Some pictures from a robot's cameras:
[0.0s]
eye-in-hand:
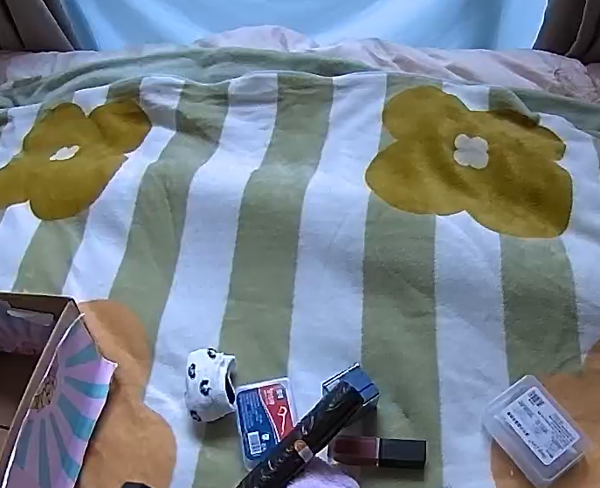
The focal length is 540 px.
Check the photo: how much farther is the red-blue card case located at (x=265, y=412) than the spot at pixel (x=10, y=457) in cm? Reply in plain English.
The red-blue card case located at (x=265, y=412) sits 9.3 centimeters further back.
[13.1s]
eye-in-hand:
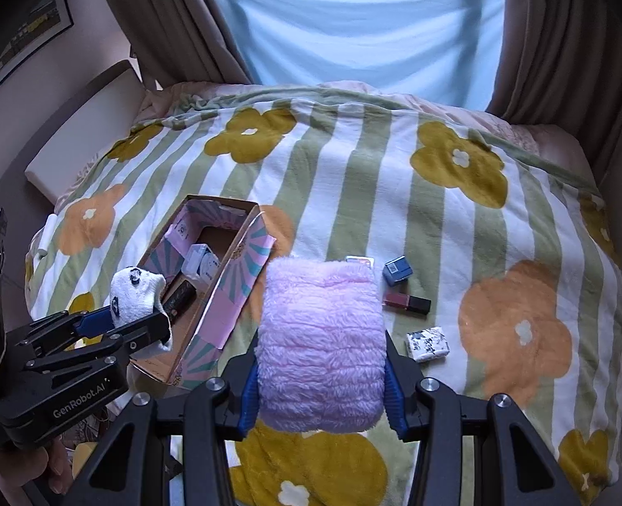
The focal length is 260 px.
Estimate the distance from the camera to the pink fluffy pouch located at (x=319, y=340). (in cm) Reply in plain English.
Looks like 9.1 centimeters.
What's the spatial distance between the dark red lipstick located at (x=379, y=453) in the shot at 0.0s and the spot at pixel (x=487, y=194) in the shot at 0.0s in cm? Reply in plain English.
Close to 31.4 centimeters.
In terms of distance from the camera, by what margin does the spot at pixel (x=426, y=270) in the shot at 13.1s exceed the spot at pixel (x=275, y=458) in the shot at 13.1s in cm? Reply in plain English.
By about 14.5 centimeters.
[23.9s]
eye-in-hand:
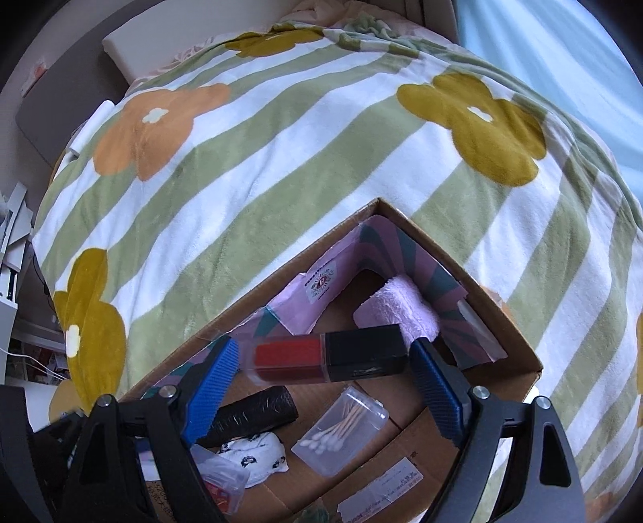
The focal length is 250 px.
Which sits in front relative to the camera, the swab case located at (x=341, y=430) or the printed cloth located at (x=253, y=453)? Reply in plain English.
That's the swab case.
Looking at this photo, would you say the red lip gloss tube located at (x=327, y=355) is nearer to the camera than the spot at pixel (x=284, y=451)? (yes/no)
yes
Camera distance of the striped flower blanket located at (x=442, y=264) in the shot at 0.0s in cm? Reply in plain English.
49.4 centimeters from the camera.
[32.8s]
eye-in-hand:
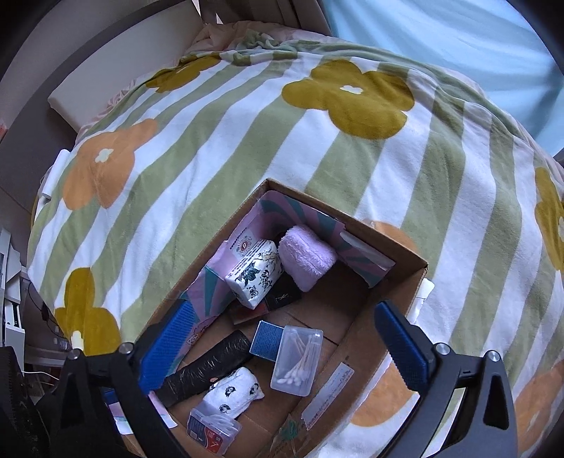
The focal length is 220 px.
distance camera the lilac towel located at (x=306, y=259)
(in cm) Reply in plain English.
The depth is 18.6 centimeters.
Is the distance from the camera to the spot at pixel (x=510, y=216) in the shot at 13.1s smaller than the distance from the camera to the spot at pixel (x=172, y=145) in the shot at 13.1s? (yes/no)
yes
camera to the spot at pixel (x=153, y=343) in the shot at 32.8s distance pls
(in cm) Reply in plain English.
Roughly 6.9 centimeters.
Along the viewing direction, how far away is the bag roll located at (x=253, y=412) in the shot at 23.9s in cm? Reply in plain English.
About 17.4 centimeters from the camera.
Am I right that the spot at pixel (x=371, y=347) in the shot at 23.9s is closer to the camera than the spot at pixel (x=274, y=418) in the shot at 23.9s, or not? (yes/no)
yes
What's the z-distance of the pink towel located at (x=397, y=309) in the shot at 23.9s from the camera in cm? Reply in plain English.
Close to 14.9 centimeters.
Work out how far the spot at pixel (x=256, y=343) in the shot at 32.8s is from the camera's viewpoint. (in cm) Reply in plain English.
About 19.2 centimeters from the camera.
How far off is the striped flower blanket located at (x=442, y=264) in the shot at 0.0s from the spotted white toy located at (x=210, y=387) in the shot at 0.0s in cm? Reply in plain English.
I get 24.3 centimeters.
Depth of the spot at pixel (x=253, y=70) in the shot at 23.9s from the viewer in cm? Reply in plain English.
34.3 centimeters from the camera.
